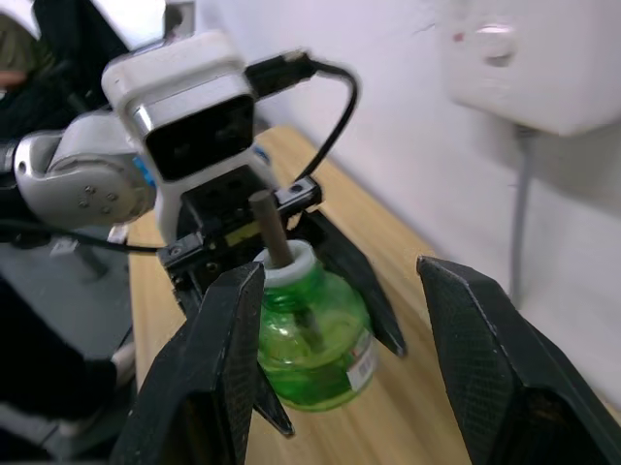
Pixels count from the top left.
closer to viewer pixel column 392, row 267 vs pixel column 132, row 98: pixel column 132, row 98
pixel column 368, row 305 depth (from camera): 15.3cm
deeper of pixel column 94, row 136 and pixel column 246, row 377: pixel column 94, row 136
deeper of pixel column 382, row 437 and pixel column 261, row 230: pixel column 382, row 437
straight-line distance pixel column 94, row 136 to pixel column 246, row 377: 21.2cm
